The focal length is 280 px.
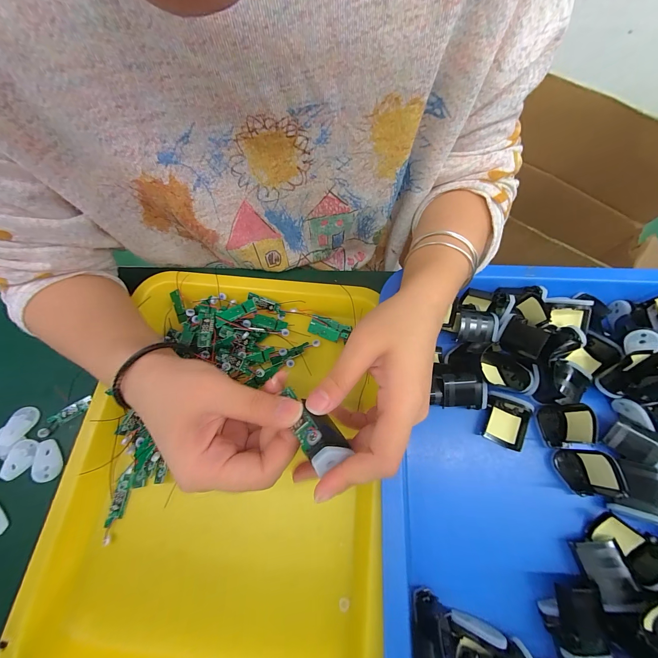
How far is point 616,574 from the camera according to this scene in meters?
0.21

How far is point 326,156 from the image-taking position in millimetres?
222

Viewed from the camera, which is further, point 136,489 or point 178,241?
point 178,241

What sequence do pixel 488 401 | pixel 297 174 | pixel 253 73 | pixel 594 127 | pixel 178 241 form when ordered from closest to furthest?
pixel 253 73
pixel 297 174
pixel 488 401
pixel 178 241
pixel 594 127

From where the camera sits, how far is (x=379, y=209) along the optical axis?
0.28 metres

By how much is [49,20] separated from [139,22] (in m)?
0.04

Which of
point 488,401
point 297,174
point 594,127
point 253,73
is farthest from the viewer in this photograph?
point 594,127

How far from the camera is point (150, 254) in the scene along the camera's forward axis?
28.1cm

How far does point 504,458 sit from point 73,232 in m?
0.40

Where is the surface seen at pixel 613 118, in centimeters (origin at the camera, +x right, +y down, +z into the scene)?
(65.6, -48.5, 65.6)

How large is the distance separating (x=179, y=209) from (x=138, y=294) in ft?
0.35

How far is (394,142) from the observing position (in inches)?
8.74

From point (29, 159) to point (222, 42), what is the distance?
0.14 m

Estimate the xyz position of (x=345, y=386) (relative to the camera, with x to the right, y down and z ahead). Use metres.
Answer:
(0.009, 0.033, 0.165)

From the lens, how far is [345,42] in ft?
0.55

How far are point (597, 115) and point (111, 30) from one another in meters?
0.99

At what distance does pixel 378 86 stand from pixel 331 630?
1.272 feet

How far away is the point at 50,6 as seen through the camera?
0.442 feet

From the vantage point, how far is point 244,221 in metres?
0.26

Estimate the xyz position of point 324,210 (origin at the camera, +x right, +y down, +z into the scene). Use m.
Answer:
(-0.004, -0.110, 0.264)

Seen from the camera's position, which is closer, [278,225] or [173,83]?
[173,83]

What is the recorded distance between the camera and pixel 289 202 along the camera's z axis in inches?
9.81

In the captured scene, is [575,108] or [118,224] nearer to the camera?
[118,224]
